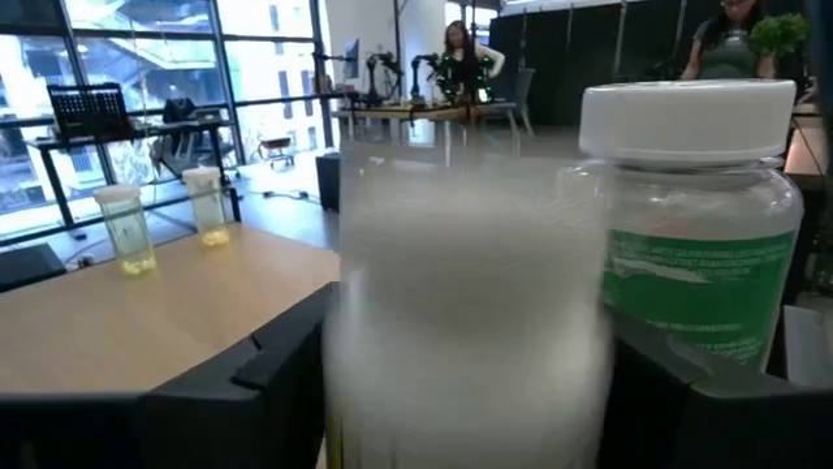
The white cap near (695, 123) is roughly 0.7 in across.
